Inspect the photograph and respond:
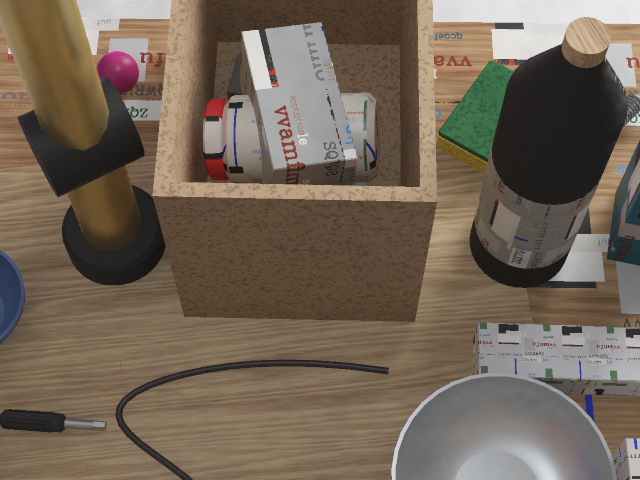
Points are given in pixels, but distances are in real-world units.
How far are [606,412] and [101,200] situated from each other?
45.2 cm

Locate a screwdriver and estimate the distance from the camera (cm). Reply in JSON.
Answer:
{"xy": [45, 421], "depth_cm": 98.2}

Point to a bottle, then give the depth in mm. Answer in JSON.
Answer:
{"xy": [548, 157], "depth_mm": 855}

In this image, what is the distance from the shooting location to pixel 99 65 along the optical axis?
1120 millimetres

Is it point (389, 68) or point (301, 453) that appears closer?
point (301, 453)

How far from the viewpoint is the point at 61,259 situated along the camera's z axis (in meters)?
1.06

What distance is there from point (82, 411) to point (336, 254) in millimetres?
262

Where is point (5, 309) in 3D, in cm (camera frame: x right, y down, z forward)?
(-27.2, 6.0, 103.9)

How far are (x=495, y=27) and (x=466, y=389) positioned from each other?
15.41 inches

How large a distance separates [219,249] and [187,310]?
0.13 metres

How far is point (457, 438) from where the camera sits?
0.98 metres

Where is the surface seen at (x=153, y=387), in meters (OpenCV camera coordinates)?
(-0.140, 0.124, 1.010)

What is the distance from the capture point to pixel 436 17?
2130mm

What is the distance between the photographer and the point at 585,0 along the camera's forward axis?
214.6 cm

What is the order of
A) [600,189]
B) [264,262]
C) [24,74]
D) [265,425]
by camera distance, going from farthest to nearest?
[600,189]
[265,425]
[264,262]
[24,74]

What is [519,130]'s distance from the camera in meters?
0.85

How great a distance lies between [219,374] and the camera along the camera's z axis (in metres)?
1.02

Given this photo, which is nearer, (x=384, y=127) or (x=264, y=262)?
(x=264, y=262)

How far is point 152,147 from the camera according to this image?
1118 millimetres
